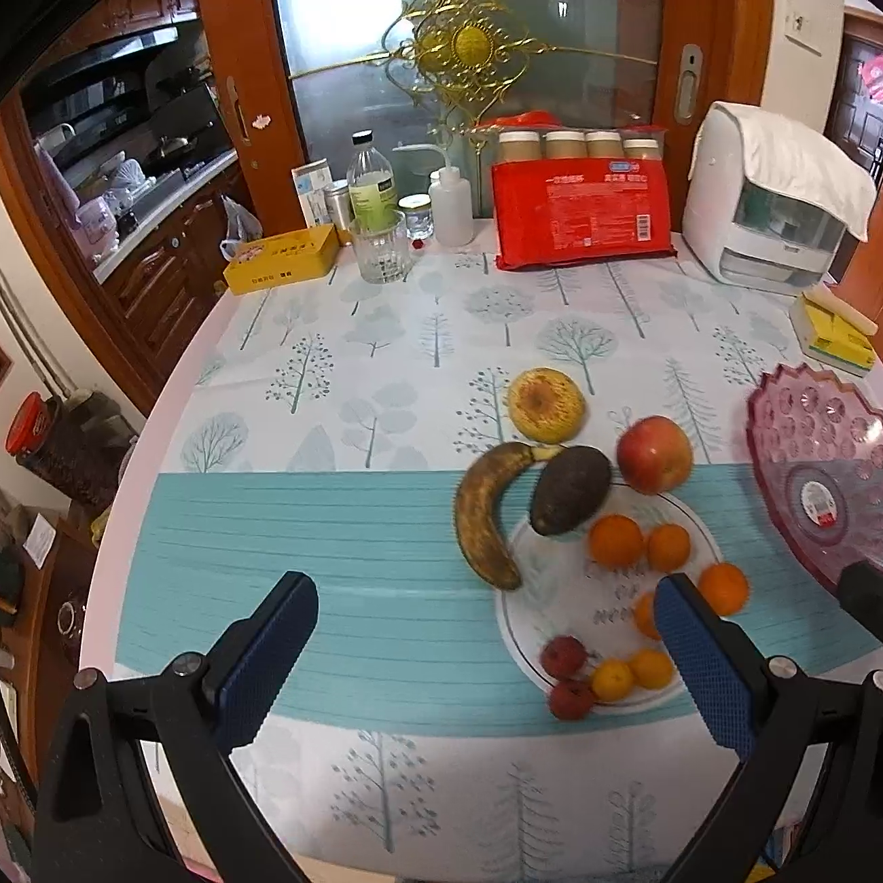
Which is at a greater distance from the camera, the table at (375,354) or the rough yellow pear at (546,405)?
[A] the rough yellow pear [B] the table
B

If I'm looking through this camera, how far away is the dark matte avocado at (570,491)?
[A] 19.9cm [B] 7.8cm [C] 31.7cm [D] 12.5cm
C

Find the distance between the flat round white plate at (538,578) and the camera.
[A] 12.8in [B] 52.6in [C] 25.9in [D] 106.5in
A

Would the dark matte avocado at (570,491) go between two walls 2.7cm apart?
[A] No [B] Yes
A

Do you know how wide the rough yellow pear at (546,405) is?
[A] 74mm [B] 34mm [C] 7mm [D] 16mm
A

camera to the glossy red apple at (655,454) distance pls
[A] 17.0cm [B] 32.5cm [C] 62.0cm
B

